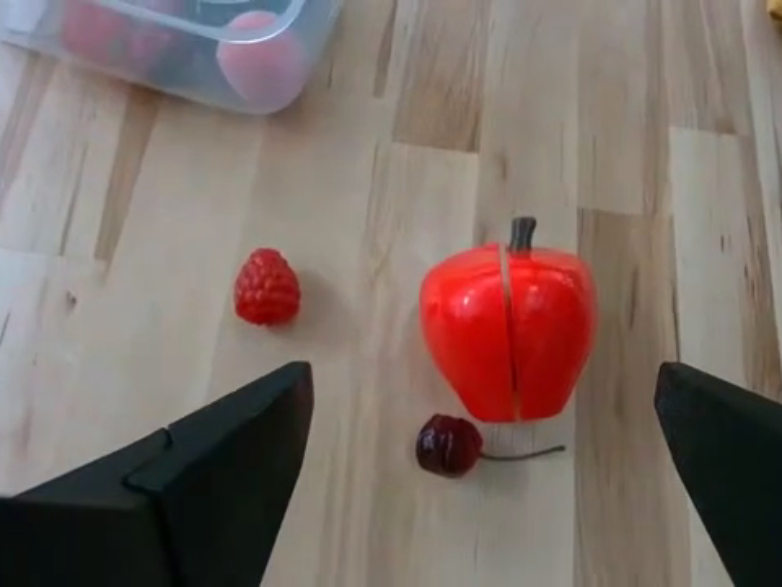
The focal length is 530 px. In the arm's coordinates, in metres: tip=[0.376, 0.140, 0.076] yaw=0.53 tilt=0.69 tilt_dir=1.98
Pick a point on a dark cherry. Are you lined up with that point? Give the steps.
Dark cherry: at (448, 444)
Where the gripper would land if lowered vertically: (458, 425)
Offset right in the image ≈ -0.003 m
Offset up in the image ≈ -0.005 m
Image right, in the arm's axes = (cos(yaw), sin(yaw)) = (cos(0.53), sin(0.53)) = (0.863, 0.506)
Image up, in the arm's axes = (-sin(yaw), cos(yaw)) = (-0.506, 0.863)
Move = offset right × image right + offset up × image up = -0.003 × (0.863, 0.506) + (-0.005) × (-0.506, 0.863) = (0.000, -0.006) m
Target = tip + move = (0.376, 0.140) + (0.000, -0.006) = (0.376, 0.134) m
Distance to move = √(0.000² + (-0.006)²) = 0.006 m
Lined up (within 0.02 m)? 0.006 < 0.02, so yes
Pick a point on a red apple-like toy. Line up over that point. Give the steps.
Red apple-like toy: at (505, 333)
Where the gripper would land if lowered vertically: (458, 425)
Offset right in the image ≈ 0.011 m
Offset up in the image ≈ 0.023 m
Image right, in the arm's axes = (cos(yaw), sin(yaw)) = (cos(0.53), sin(0.53)) = (0.863, 0.506)
Image up, in the arm's axes = (-sin(yaw), cos(yaw)) = (-0.506, 0.863)
Move = offset right × image right + offset up × image up = 0.011 × (0.863, 0.506) + 0.023 × (-0.506, 0.863) = (-0.002, 0.025) m
Target = tip + move = (0.376, 0.140) + (-0.002, 0.025) = (0.374, 0.165) m
Distance to move = √((-0.002)² + 0.025²) = 0.025 m
Lined up before the move (within 0.02 m)? 0.025 ≥ 0.02, so no
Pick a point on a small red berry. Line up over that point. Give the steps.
Small red berry: at (267, 286)
Where the gripper would land if lowered vertically: (458, 425)
Offset right in the image ≈ -0.065 m
Offset up in the image ≈ 0.045 m
Image right, in the arm's axes = (cos(yaw), sin(yaw)) = (cos(0.53), sin(0.53)) = (0.863, 0.506)
Image up, in the arm's axes = (-sin(yaw), cos(yaw)) = (-0.506, 0.863)
Move = offset right × image right + offset up × image up = -0.065 × (0.863, 0.506) + 0.045 × (-0.506, 0.863) = (-0.079, 0.006) m
Target = tip + move = (0.376, 0.140) + (-0.079, 0.006) = (0.297, 0.146) m
Distance to move = √((-0.079)² + 0.006²) = 0.079 m
Lined up before the move (within 0.02 m)? 0.079 ≥ 0.02, so no
